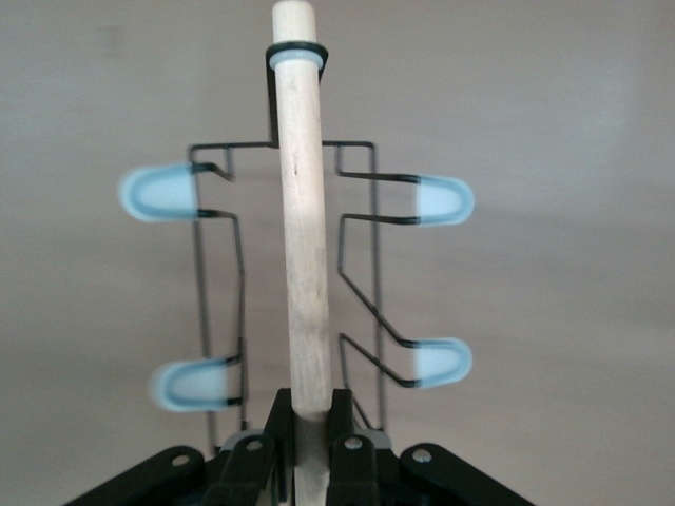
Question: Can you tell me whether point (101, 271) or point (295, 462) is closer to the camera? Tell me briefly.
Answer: Should be point (295, 462).

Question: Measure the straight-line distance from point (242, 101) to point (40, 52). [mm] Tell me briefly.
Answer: 204 mm

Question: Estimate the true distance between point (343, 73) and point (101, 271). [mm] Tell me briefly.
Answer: 324 mm

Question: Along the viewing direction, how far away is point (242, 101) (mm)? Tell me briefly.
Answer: Approximately 406 mm.

